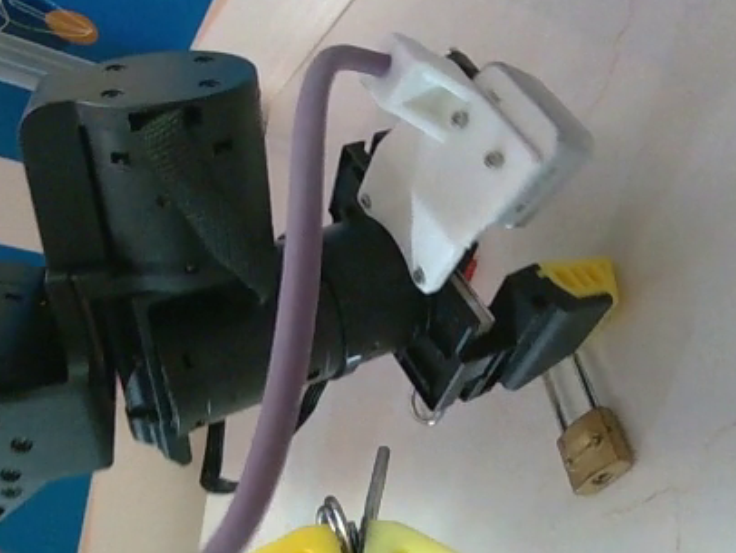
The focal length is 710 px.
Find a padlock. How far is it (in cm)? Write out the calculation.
Location: (597, 455)
Edge pixels: (560, 434), (610, 412)
Size in pixels = sqrt((610 - 560)^2 + (434 - 412)^2) = 55 px
Physical size ≈ 2.3 cm
Depth = focal length * physical size / size in pixels = 710 * 2.3 / 55 = 29.7 cm
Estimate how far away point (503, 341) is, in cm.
27.8
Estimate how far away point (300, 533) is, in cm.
8.7
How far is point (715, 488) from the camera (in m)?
0.25
